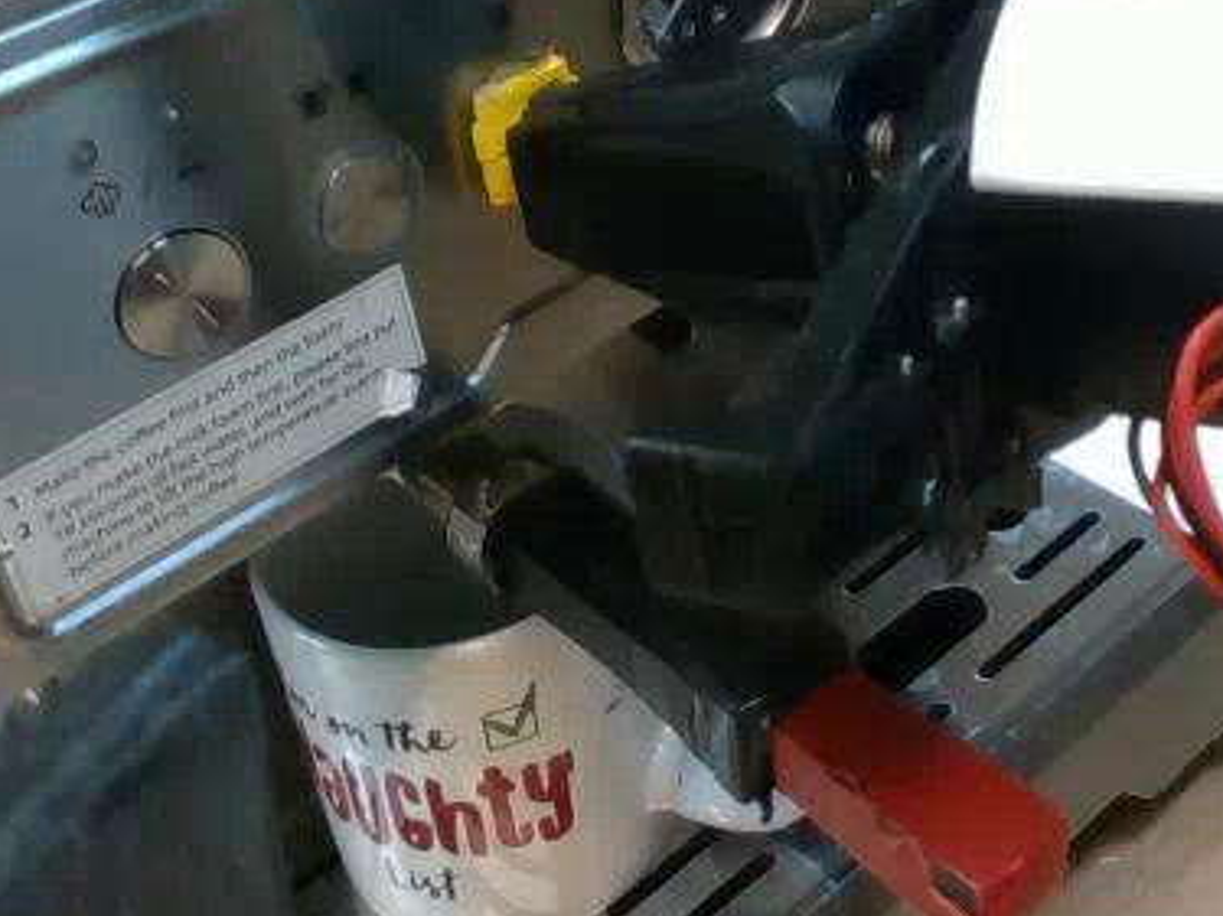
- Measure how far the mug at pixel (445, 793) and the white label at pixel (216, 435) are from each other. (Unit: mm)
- 150 mm
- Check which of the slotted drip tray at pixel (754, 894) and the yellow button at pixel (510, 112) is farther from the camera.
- the slotted drip tray
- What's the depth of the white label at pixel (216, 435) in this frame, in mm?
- 289 mm
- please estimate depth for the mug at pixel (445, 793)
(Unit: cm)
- 41.5 cm
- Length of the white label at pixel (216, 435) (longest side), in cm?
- 6.9 cm
